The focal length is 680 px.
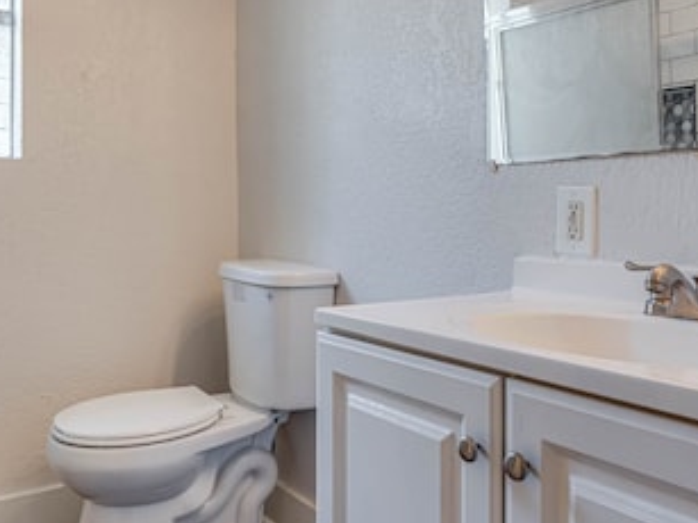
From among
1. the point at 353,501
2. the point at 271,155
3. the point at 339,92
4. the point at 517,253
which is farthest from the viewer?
the point at 271,155

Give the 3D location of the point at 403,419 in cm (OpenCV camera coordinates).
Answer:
(8, 21, 95)

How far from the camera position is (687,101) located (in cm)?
106

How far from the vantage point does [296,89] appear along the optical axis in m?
1.93

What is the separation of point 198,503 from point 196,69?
1282 millimetres

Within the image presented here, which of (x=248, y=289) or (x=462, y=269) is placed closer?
(x=462, y=269)

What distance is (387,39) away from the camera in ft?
5.24

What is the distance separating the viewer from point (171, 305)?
216 cm

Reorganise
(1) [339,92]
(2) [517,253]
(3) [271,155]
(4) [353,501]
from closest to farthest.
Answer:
(4) [353,501] → (2) [517,253] → (1) [339,92] → (3) [271,155]

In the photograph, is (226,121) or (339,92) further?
(226,121)

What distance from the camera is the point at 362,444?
102 cm

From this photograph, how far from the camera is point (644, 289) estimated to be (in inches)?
43.1

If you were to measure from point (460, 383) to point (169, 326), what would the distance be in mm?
1484

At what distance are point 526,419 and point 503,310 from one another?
342 mm

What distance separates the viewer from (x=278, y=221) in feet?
6.73

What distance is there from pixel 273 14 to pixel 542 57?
3.36ft

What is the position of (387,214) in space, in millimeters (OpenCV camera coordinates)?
(95, -117, 1628)

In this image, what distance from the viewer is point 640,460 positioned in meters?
0.65

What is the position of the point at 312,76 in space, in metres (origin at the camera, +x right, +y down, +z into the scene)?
(-0.10, -0.52, 1.86)

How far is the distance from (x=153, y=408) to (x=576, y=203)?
3.76 ft

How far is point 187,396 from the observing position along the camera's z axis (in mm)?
1848

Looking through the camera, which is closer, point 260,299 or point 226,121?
point 260,299

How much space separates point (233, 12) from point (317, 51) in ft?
1.72
